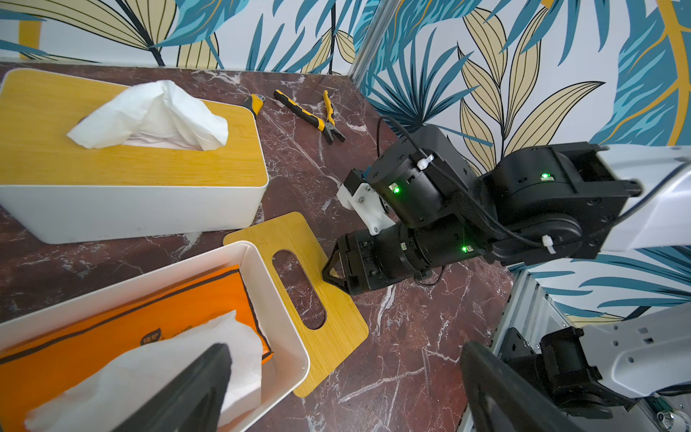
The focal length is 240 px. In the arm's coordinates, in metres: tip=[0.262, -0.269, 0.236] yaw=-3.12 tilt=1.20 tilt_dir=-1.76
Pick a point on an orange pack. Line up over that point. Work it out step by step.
Orange pack: at (138, 329)
Where the gripper would land: (264, 386)
Offset right in the picture ≈ -0.097 m
Offset up in the picture ≈ 0.031 m
Picture right, in the arm's axes = (cos(yaw), sin(yaw)) = (cos(-3.12), sin(-3.12)) = (-1.000, -0.022)
Picture up, in the arm's axes = (-sin(yaw), cos(yaw)) = (0.022, -1.000)
Move = offset right · picture right + offset up · picture up = -0.097 · (-1.000, -0.022) + 0.031 · (0.022, -1.000) = (0.098, -0.029) m
Target = tip + move = (0.262, -0.269) + (0.098, -0.029) = (0.360, -0.298) m
Length of the move = √(0.098² + (-0.029)²) = 0.102 m
Lined up to begin with (within 0.02 m)? 0.102 ≥ 0.02, so no
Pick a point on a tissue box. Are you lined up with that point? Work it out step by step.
Tissue box: at (77, 194)
Where the gripper would land: (264, 386)
Offset right in the picture ≈ -0.176 m
Offset up in the picture ≈ 0.119 m
Picture right, in the arm's axes = (cos(yaw), sin(yaw)) = (cos(-3.12), sin(-3.12)) = (-1.000, -0.022)
Picture up, in the arm's axes = (-sin(yaw), cos(yaw)) = (0.022, -1.000)
Move = offset right · picture right + offset up · picture up = -0.176 · (-1.000, -0.022) + 0.119 · (0.022, -1.000) = (0.179, -0.115) m
Target = tip + move = (0.262, -0.269) + (0.179, -0.115) = (0.441, -0.384) m
Length of the move = √(0.179² + (-0.115)²) = 0.213 m
Lined up (within 0.02 m)? 0.213 ≥ 0.02, so no
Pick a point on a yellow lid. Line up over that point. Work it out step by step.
Yellow lid: at (145, 165)
Where the gripper would land: (264, 386)
Offset right in the picture ≈ -0.145 m
Offset up in the picture ≈ 0.157 m
Picture right, in the arm's axes = (cos(yaw), sin(yaw)) = (cos(-3.12), sin(-3.12)) = (-1.000, -0.022)
Picture up, in the arm's axes = (-sin(yaw), cos(yaw)) = (0.022, -1.000)
Move = offset right · picture right + offset up · picture up = -0.145 · (-1.000, -0.022) + 0.157 · (0.022, -1.000) = (0.148, -0.154) m
Target = tip + move = (0.262, -0.269) + (0.148, -0.154) = (0.410, -0.423) m
Length of the move = √(0.148² + (-0.154)²) = 0.214 m
Lined up to begin with (within 0.02 m)? 0.214 ≥ 0.02, so no
